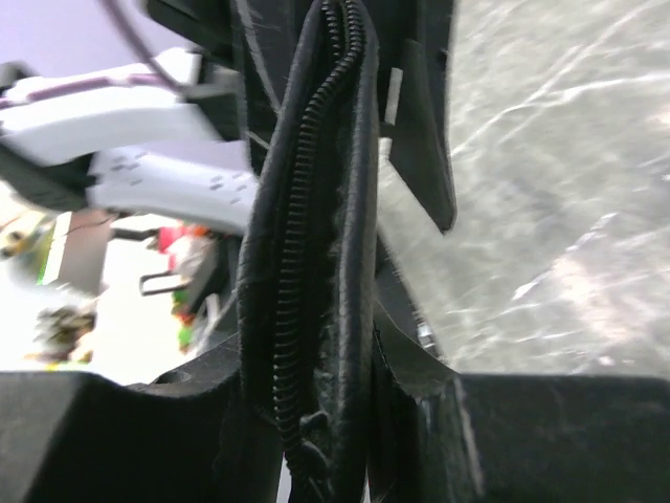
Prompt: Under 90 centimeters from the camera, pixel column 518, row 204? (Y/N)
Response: Y.

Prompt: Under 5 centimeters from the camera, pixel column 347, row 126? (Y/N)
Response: N.

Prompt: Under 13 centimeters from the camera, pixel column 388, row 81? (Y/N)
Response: N.

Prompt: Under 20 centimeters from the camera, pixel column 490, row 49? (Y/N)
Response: N.

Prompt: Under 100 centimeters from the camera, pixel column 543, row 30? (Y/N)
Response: Y.

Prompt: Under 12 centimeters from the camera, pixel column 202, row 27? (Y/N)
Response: N.

